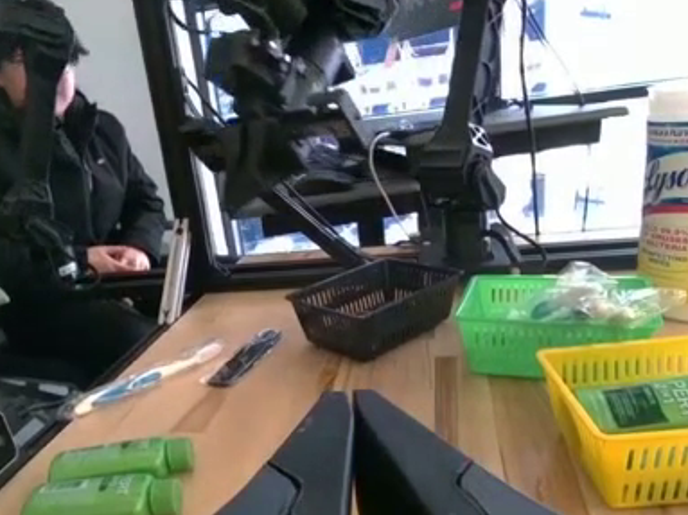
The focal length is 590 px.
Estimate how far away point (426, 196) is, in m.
0.714
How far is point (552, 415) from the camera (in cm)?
44.0
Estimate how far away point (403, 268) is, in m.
0.691
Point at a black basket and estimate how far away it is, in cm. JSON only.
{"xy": [349, 329], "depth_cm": 56.0}
